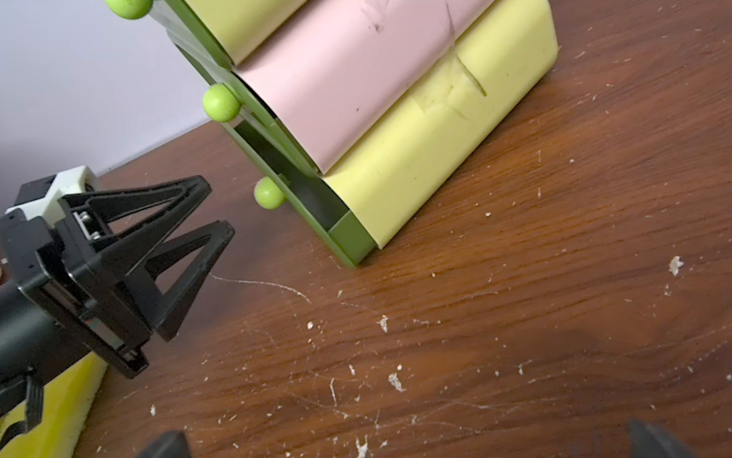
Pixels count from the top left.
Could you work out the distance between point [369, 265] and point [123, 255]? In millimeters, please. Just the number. 158
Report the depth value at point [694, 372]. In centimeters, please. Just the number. 20.8
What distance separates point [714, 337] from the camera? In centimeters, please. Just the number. 21.2
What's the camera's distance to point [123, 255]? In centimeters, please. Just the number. 27.1
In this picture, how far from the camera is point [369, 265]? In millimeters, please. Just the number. 340
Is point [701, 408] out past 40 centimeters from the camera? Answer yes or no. No.
